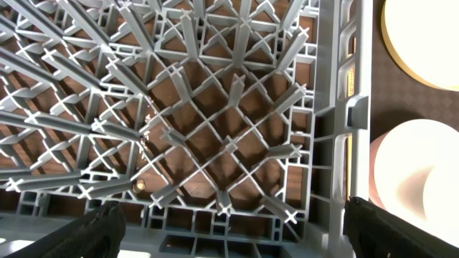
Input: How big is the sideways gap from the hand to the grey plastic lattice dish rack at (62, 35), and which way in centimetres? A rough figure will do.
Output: Left by 19 centimeters.
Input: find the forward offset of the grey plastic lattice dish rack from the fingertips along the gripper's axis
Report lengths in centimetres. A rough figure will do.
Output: About 22 centimeters.
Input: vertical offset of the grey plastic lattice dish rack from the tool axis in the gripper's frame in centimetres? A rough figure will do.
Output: Up by 5 centimeters.
